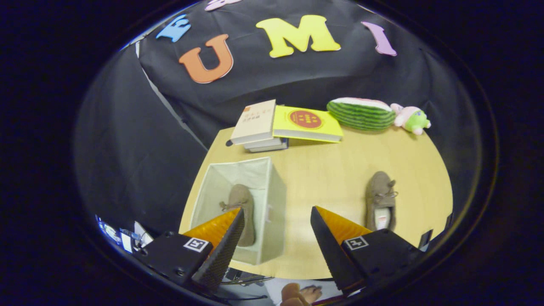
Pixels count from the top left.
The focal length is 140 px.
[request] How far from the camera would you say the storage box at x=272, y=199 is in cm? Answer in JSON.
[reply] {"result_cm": 28.9}
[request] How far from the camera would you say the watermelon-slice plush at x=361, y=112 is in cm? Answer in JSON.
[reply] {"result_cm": 42.5}
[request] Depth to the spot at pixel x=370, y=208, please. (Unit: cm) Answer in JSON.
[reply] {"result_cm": 27.4}
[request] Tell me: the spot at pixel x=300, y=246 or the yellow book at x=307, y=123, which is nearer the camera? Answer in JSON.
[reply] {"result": "spot at pixel x=300, y=246"}
